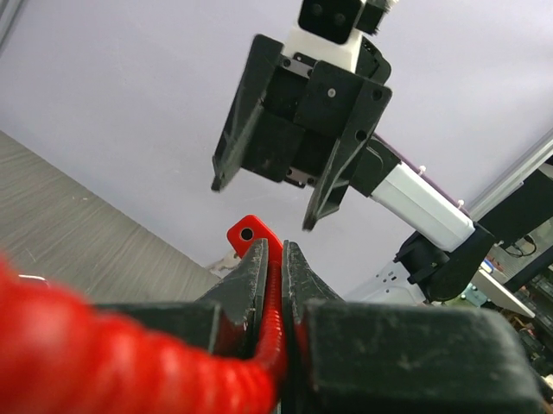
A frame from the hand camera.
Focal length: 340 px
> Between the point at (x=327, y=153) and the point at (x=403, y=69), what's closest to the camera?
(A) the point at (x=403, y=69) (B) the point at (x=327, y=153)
B
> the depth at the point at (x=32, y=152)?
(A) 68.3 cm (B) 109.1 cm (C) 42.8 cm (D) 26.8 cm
A
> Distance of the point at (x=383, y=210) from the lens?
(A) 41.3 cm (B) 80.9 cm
B
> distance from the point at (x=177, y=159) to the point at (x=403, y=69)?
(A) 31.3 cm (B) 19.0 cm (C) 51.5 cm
C
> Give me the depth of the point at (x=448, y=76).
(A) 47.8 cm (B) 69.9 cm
B
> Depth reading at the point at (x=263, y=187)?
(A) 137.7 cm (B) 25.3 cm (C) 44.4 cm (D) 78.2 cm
D
